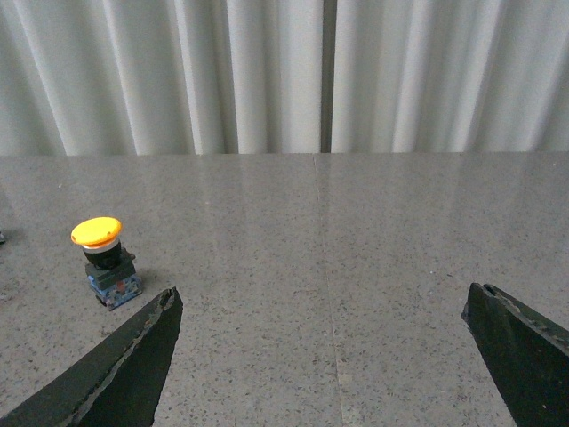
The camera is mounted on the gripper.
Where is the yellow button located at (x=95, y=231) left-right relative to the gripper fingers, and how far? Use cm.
left 16.3
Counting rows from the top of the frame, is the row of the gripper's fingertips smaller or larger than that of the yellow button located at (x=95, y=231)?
larger
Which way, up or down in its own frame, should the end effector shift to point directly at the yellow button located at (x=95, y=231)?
down
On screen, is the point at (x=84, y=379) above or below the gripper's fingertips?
below
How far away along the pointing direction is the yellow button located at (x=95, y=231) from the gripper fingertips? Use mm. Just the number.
167
